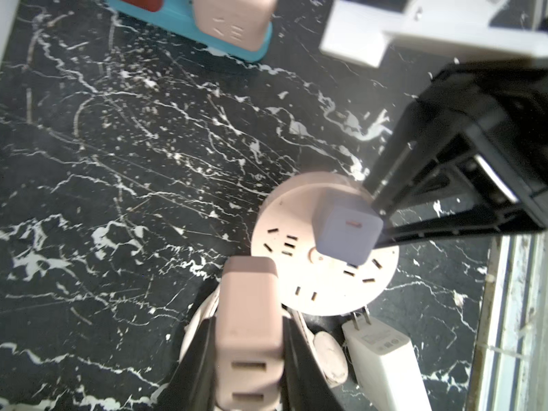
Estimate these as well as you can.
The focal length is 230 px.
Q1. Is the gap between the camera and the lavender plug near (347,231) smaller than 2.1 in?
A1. No.

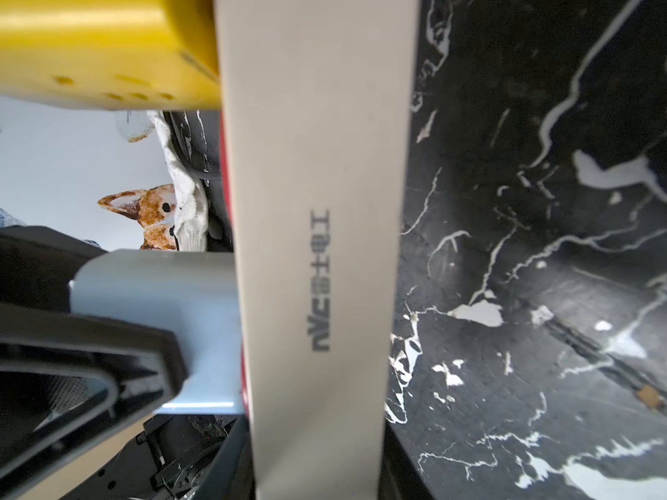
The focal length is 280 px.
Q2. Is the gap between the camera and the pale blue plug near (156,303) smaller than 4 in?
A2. Yes.

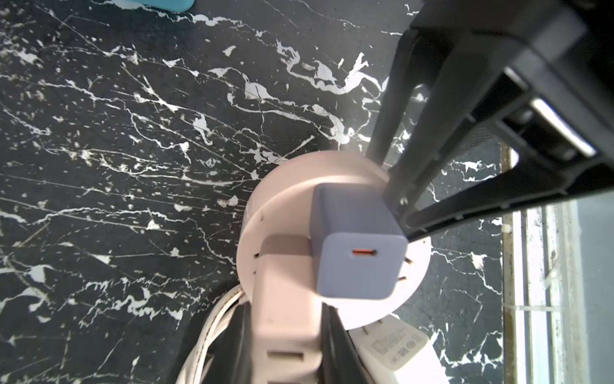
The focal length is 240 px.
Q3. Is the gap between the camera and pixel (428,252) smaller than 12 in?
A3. Yes.

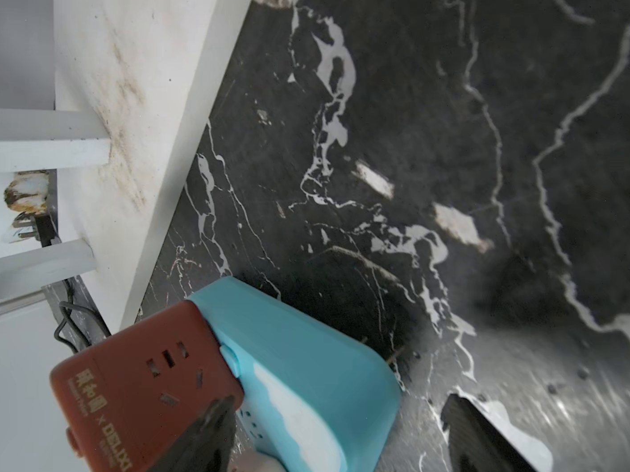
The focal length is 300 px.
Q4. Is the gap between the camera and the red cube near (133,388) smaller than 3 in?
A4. No.

